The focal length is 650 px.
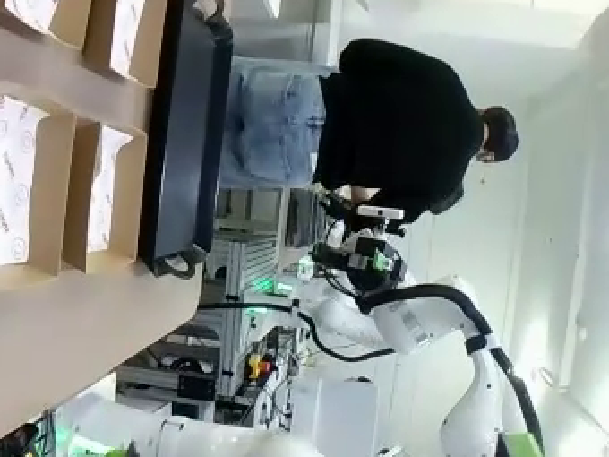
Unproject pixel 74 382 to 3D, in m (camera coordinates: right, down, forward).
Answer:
(-0.240, 0.160, 0.635)

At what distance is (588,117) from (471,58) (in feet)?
3.383

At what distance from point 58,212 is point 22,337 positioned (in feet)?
0.374

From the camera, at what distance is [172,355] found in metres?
2.631

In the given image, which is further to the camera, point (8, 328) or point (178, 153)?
point (178, 153)

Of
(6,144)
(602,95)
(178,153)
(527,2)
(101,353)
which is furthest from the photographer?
(527,2)

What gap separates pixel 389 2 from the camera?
4841mm

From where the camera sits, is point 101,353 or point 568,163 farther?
point 568,163

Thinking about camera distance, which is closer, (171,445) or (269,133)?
(171,445)

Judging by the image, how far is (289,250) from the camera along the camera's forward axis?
2.937 meters

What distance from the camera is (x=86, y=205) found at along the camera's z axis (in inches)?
22.35

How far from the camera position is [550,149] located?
15.514 feet

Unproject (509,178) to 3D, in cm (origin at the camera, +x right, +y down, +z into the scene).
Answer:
(166.6, -41.2, 509.0)

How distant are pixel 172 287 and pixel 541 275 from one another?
443.4 cm

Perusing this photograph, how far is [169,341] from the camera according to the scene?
8.555 feet

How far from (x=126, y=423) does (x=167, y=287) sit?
9.59 inches

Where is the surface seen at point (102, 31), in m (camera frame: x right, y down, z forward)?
(-0.192, -0.188, 0.578)

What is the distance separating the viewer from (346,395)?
2.849m

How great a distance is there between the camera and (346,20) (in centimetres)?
485.9

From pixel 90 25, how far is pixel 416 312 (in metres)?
0.662

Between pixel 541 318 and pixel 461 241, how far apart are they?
0.903 meters

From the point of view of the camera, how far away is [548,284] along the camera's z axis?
4839 mm

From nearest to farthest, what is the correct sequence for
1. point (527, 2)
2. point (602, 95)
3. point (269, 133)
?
point (269, 133)
point (602, 95)
point (527, 2)
